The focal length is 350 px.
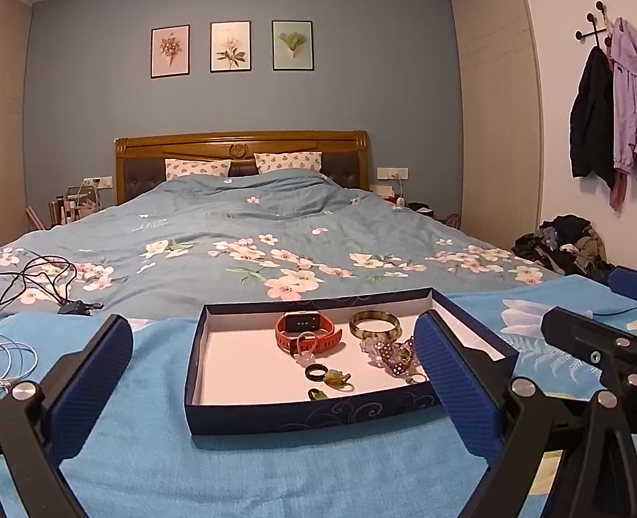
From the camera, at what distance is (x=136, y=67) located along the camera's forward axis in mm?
2008

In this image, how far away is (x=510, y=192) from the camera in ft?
6.900

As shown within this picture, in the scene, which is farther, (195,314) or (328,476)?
(195,314)

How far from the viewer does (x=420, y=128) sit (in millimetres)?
2501

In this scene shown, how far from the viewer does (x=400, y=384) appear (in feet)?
1.018

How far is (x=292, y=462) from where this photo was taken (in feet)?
0.724

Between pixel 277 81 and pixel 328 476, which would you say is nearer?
pixel 328 476

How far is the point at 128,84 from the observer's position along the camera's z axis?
203.6 cm

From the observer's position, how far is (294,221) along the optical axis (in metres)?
1.463

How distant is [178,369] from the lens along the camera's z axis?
1.032 ft

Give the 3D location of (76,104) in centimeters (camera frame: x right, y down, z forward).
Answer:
(-182.8, -114.5, 199.0)

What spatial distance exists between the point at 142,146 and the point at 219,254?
1844mm

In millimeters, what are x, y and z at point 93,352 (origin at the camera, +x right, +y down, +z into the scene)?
(-62, 28, 81)

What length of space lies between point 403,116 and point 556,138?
1207mm

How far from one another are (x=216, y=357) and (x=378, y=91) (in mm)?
2484

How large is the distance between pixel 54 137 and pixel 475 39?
3401 mm

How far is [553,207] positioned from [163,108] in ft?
8.734

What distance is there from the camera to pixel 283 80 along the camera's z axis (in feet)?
7.320

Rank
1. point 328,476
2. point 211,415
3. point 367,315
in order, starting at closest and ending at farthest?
point 328,476
point 211,415
point 367,315

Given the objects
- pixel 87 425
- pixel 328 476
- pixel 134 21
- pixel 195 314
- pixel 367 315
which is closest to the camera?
pixel 87 425

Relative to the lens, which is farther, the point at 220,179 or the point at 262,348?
the point at 220,179

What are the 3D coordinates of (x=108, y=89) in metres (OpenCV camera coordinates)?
(-1.535, -1.227, 2.014)

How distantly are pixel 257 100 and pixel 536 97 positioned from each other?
1.899 meters
